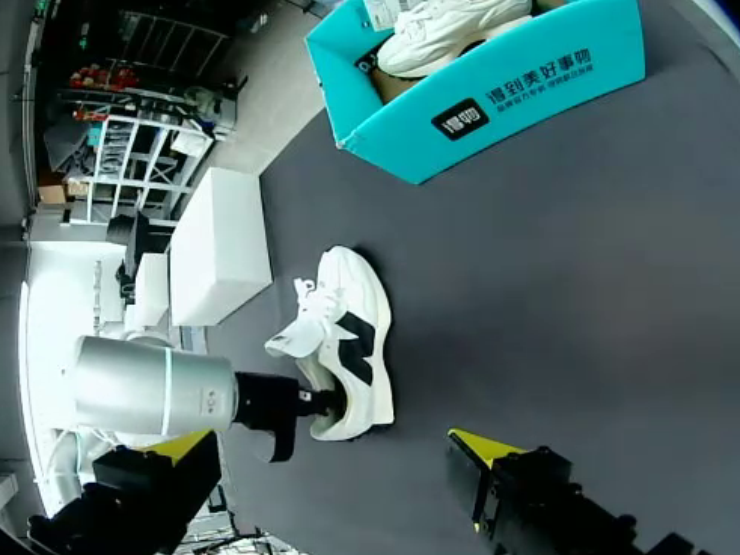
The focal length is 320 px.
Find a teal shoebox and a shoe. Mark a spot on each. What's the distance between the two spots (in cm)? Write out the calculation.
Teal shoebox: pixel (510, 76), depth ~ 20.9 cm
Shoe: pixel (335, 337), depth ~ 43.0 cm
Offset across the image ~ 31.9 cm
Depth offset = 43.0 - 20.9 = 22.1 cm
Total distance = sqrt(offset across the image**2 + depth offset**2) = sqrt(31.9**2 + 22.1**2) = 38.8 cm
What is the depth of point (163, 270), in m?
1.532
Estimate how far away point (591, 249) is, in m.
0.251
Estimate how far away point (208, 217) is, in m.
0.645
